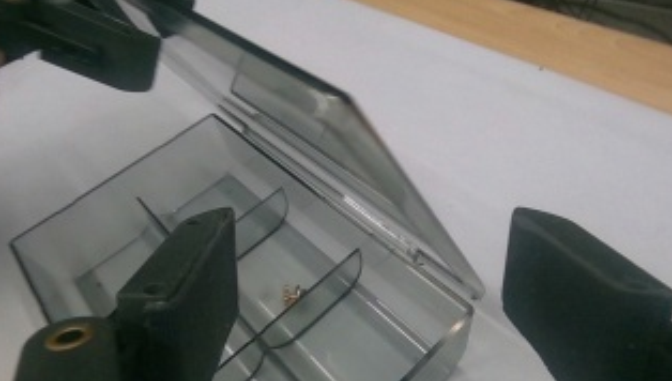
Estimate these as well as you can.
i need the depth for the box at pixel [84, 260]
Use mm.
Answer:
253
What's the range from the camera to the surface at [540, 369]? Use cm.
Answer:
19
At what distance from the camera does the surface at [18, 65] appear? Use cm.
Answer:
44
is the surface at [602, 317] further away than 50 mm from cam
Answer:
Yes
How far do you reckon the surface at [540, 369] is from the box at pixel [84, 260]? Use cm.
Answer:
24
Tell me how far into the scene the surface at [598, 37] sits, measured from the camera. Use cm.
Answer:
37
